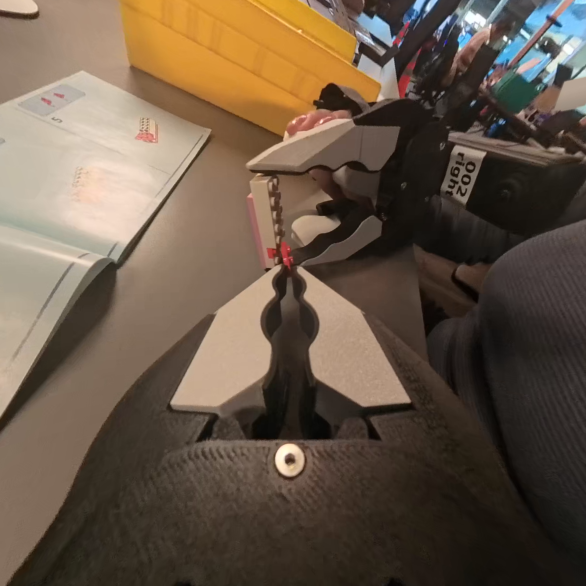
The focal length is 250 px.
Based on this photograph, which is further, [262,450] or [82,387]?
[82,387]

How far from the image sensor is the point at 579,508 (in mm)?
139

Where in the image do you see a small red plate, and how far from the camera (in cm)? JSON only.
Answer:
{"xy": [285, 253], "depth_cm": 15.4}

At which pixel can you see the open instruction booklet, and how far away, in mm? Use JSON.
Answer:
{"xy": [79, 164], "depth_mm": 180}

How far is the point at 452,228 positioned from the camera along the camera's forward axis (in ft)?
1.029

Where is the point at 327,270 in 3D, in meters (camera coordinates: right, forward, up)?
(0.033, 0.234, 0.021)

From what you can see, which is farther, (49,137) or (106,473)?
(49,137)

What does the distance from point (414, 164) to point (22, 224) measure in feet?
0.828

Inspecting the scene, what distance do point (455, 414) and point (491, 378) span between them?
0.634 feet

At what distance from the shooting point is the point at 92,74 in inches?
9.56

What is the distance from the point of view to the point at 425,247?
34.5 centimetres

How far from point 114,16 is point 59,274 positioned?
0.426 m

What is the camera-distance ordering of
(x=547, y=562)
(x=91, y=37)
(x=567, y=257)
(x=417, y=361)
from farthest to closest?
1. (x=91, y=37)
2. (x=567, y=257)
3. (x=417, y=361)
4. (x=547, y=562)

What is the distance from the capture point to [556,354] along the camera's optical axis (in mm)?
171

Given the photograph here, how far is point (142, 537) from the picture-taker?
41 mm

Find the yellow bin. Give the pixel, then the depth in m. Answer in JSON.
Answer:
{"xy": [240, 53], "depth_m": 0.263}

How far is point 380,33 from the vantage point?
4.722ft

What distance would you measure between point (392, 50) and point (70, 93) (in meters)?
1.227

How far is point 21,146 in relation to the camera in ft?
0.554

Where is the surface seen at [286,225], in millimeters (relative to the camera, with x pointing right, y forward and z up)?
(-6, 244, 67)
